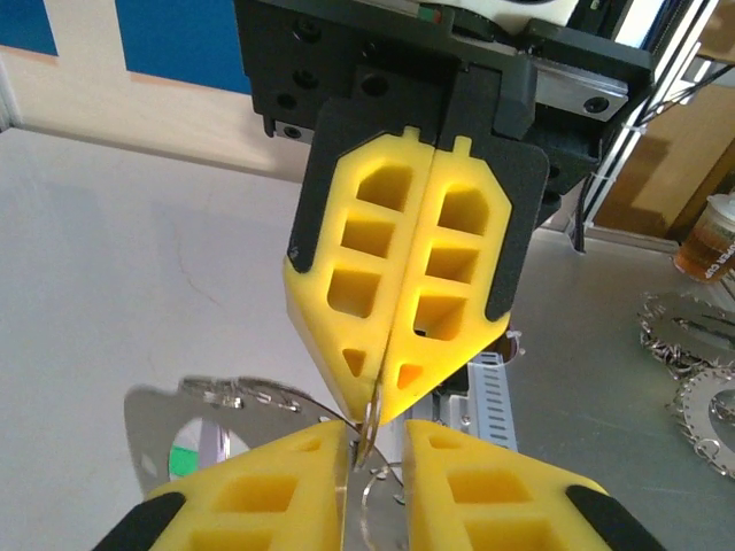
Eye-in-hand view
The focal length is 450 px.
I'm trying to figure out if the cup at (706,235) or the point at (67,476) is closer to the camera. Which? The point at (67,476)
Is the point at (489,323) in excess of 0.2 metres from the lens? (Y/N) N
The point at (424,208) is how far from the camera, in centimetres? About 9.6 centimetres
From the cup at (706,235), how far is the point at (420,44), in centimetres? About 81.8 centimetres
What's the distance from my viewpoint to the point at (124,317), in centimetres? About 50.6 centimetres
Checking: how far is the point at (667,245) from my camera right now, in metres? About 0.813 metres
